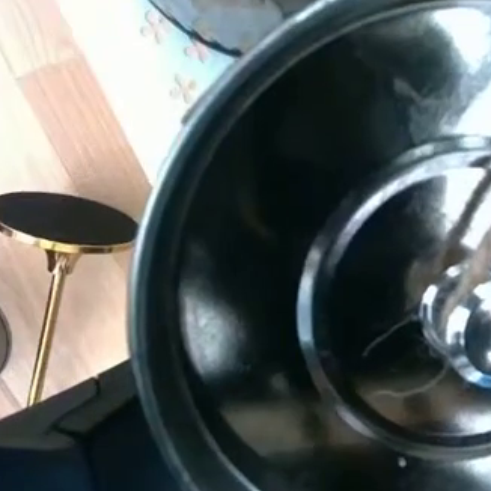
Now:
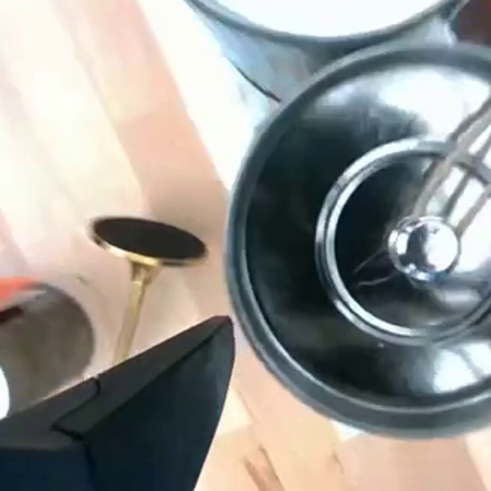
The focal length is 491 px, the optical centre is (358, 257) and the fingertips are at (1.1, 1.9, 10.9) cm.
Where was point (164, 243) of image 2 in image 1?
[84, 224]
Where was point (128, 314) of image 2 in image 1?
[45, 308]
